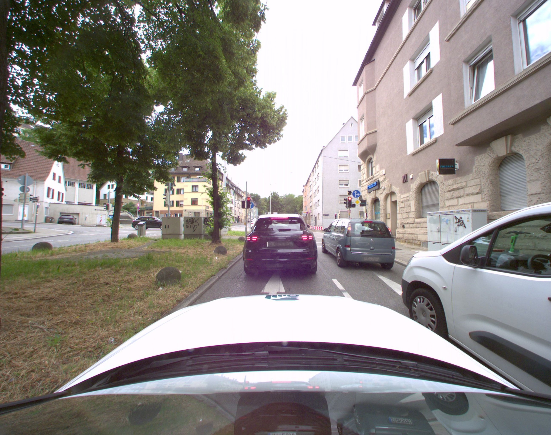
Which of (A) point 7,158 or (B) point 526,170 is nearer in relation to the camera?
(A) point 7,158

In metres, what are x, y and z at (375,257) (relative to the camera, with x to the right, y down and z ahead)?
(2.85, 1.21, 6.14)

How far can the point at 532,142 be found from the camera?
5604mm

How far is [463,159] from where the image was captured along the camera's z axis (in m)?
7.78

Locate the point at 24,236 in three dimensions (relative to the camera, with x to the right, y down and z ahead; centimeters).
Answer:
(-1719, 137, 1391)

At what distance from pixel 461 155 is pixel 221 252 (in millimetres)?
9846

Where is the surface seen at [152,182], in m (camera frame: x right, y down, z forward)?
(-5.63, -1.46, 9.15)

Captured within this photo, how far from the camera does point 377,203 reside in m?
16.1

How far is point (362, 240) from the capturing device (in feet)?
20.4

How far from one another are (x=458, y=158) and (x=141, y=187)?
43.3 feet

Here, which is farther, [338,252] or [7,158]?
[338,252]

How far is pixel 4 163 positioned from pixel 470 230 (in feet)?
17.4

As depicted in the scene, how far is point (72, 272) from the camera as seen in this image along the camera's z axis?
4.33 m

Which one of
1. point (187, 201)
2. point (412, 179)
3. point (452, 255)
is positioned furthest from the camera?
point (187, 201)

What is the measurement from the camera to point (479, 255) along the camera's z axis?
214cm

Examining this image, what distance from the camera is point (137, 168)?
9.21 meters

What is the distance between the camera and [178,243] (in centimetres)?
971

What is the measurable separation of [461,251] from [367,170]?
643 inches

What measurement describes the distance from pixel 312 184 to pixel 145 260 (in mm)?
47283

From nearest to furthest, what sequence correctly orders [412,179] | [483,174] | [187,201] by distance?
[483,174] < [412,179] < [187,201]

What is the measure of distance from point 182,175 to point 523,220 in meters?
56.4

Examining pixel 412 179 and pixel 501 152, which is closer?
pixel 501 152

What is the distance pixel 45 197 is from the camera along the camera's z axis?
3150 centimetres
